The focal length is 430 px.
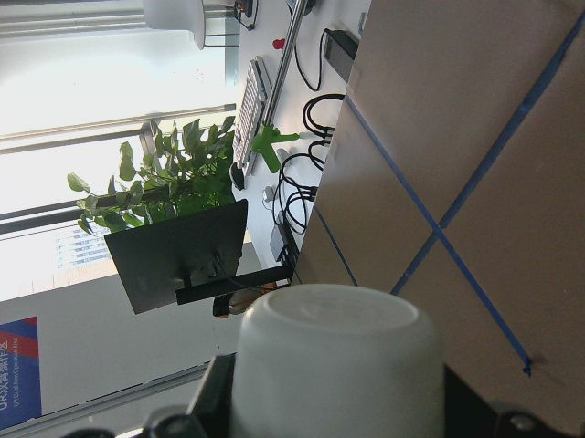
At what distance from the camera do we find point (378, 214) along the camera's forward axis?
583mm

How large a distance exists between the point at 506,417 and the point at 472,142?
33.6 cm

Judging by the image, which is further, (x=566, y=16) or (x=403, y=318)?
(x=566, y=16)

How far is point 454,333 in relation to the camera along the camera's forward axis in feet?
1.590

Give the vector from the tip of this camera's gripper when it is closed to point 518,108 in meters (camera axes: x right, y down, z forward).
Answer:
(0.170, -0.148, 0.184)

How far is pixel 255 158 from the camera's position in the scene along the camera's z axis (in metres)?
1.325

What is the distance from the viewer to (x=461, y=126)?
1.335 feet

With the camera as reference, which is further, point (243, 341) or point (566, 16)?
point (566, 16)

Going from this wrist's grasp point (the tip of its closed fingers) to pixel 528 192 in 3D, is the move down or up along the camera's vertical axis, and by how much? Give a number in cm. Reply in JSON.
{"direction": "up", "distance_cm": 7.9}

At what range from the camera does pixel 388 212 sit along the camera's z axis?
0.559 meters

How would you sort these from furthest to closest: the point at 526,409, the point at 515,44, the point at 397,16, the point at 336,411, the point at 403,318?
the point at 397,16, the point at 526,409, the point at 515,44, the point at 403,318, the point at 336,411

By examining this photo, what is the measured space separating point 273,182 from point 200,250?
11.42 inches

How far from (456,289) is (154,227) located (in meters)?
0.654

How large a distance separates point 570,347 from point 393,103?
0.304 metres

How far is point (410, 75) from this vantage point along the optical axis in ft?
1.498

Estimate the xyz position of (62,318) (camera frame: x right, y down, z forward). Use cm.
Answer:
(-130.7, 55.9, 239.1)

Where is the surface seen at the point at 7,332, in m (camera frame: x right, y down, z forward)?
(-1.566, 0.622, 2.308)

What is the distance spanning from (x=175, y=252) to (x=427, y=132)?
73.1cm

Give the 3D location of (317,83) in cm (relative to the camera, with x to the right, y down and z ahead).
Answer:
(4.5, -26.2, 82.1)

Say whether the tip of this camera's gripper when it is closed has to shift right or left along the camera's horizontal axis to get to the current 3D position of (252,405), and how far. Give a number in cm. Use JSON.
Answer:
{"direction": "left", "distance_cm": 2.3}

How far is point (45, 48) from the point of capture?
306.6 centimetres

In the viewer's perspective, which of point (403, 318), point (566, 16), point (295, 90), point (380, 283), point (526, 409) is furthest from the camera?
point (295, 90)

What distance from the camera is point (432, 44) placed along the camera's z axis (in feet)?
1.365

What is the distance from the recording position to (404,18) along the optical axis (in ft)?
1.461

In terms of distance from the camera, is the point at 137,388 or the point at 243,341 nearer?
the point at 243,341

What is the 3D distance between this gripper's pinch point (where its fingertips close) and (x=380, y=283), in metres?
0.474

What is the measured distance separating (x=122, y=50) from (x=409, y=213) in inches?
133.58
